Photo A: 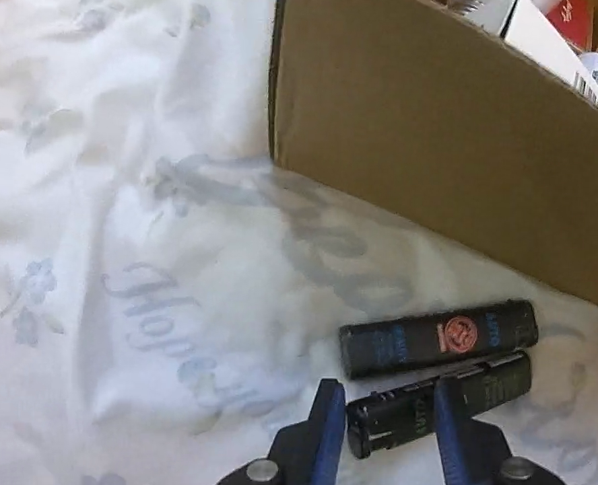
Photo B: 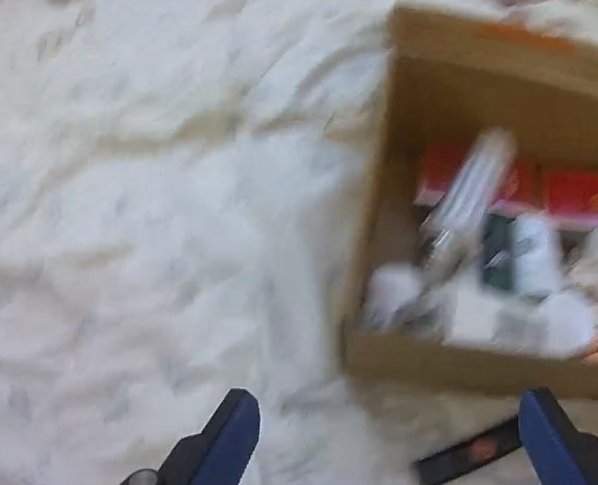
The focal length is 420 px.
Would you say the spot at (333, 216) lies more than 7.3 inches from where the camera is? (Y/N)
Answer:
Y
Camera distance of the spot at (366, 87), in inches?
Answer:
Approximately 13.3 inches.
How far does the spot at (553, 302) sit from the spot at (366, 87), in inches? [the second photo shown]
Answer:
Somewhere around 9.3 inches.
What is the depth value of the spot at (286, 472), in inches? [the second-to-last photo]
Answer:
Roughly 3.0 inches from the viewpoint.
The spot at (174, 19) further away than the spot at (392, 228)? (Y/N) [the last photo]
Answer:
Y
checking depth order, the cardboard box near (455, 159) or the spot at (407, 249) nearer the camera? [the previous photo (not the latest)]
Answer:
I'd say the cardboard box near (455, 159).
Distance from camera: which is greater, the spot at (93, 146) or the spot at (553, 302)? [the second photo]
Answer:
The spot at (93, 146), I'd say.
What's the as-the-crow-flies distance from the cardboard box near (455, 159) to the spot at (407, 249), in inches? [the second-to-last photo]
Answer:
That's roughly 2.1 inches.
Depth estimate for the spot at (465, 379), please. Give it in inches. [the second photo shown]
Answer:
Roughly 7.3 inches from the viewpoint.
